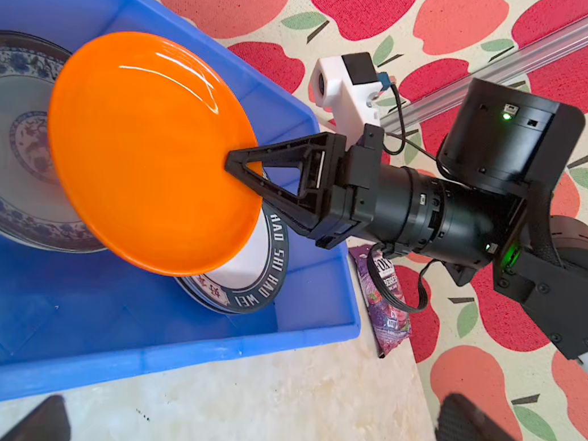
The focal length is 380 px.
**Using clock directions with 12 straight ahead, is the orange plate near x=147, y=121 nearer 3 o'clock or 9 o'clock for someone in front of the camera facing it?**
3 o'clock

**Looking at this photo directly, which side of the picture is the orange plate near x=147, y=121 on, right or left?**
left

